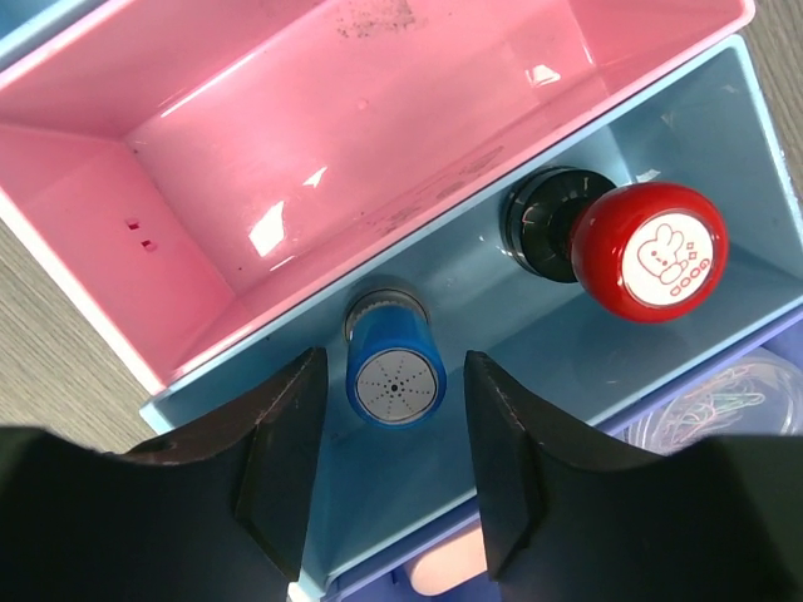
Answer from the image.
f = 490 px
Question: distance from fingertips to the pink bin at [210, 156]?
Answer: About 99 millimeters.

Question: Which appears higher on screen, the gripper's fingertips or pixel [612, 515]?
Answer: The gripper's fingertips.

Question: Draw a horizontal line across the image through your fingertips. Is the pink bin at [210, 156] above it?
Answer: Yes.

